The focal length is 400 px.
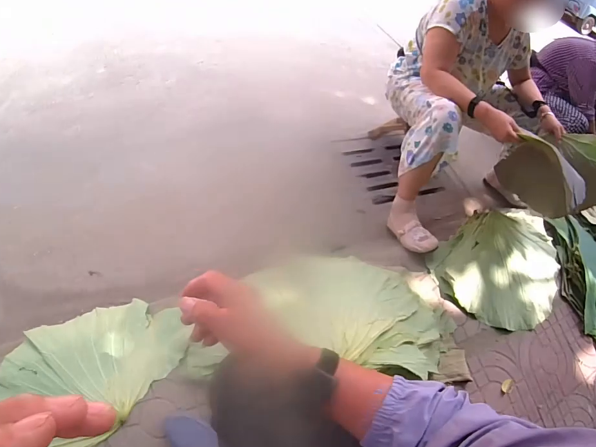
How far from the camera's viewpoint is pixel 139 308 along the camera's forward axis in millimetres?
941

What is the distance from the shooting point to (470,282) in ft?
3.710

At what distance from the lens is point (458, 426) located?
331 millimetres

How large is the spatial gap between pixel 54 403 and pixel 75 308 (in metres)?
0.988

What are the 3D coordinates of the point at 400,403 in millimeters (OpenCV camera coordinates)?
(108, 179, 363)

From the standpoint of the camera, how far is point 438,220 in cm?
136.6

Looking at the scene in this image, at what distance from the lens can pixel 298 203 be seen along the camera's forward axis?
133.2cm

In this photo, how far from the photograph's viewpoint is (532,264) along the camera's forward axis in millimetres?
1238

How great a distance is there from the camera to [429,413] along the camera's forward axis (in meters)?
0.351

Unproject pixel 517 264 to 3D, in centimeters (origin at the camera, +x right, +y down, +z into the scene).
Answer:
(75.7, 11.4, 121.1)

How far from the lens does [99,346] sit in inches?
33.56

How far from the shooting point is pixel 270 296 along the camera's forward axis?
3.047 feet

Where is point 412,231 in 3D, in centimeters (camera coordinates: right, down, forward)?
(35.4, 1.8, 119.9)
